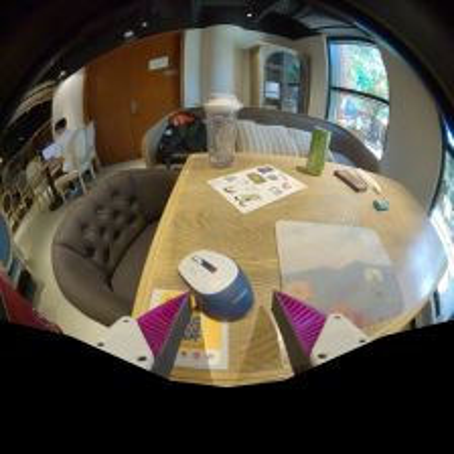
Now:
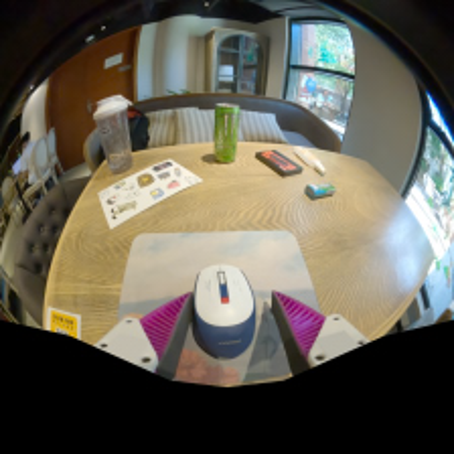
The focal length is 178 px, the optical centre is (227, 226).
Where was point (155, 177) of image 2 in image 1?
[264, 177]
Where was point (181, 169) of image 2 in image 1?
[284, 174]
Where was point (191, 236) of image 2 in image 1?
[319, 226]
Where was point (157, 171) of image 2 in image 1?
[263, 172]
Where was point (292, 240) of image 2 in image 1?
[375, 235]
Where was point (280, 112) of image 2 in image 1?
hidden
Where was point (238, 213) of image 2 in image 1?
[341, 214]
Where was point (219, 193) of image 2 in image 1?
[324, 198]
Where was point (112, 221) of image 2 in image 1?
[241, 207]
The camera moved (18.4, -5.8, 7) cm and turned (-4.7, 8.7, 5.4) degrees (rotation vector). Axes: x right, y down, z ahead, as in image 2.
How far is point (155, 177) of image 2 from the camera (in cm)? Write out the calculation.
Same point in image 1: (264, 177)
Lens distortion: too large to triangulate
Depth ≈ 37.7 cm
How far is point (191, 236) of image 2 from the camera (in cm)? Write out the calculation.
Same point in image 1: (319, 226)
Lens distortion: too large to triangulate
Depth ≈ 26.7 cm
